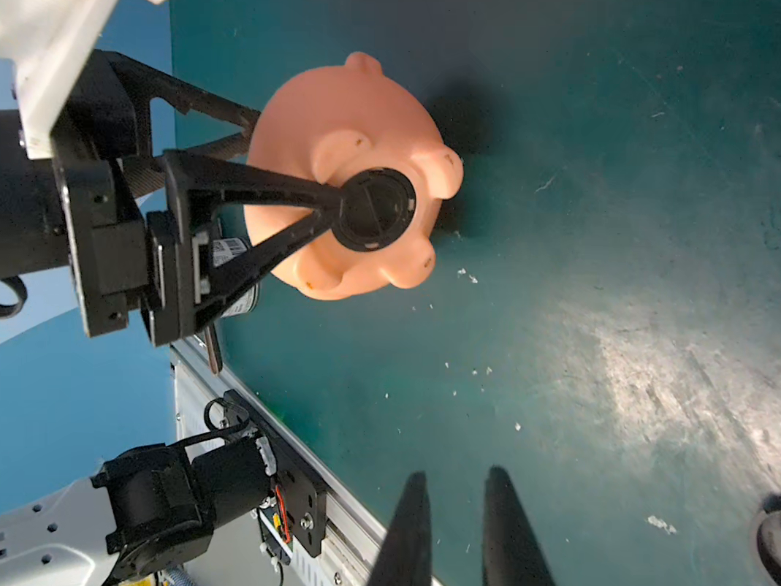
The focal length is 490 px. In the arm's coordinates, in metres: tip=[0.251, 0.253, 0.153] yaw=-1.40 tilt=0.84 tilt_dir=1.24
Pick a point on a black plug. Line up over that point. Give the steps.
Black plug: pixel (374, 211)
Spot straight below the gripper: (699, 344)
Offset right in the picture ≈ -0.120 m
Offset up in the picture ≈ 0.047 m
Picture right, in the arm's axes = (cos(yaw), sin(yaw)) = (cos(-1.40), sin(-1.40)) = (0.170, -0.985)
Picture up, in the arm's axes = (-sin(yaw), cos(yaw)) = (0.985, 0.170)
Move = offset right * picture right + offset up * picture up = -0.120 * (0.170, -0.985) + 0.047 * (0.985, 0.170) = (0.026, 0.126) m
New position = tip + move = (0.251, 0.253) + (0.026, 0.126) = (0.277, 0.379) m
Length of the move = sqrt(0.026^2 + 0.126^2) = 0.129 m
Lined up to begin with (within 0.02 m)? 0.129 >= 0.02, so no
